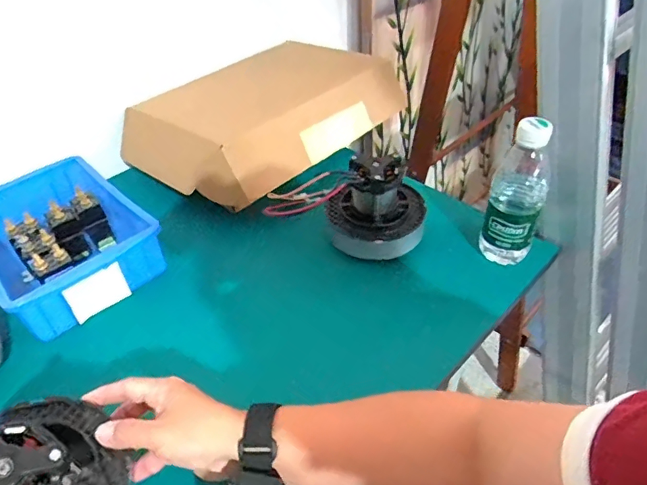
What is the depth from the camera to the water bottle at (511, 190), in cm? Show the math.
Edge pixels: (538, 116), (500, 265)
Physical span across the line of sight ~ 17.6 cm
Span in the image = sqrt((538 - 500)**2 + (265 - 116)**2) = 154 px
Focal length ~ 480 px
Distance = focal length * physical span / span in the image = 480 * 17.6 / 154 = 54.9 cm
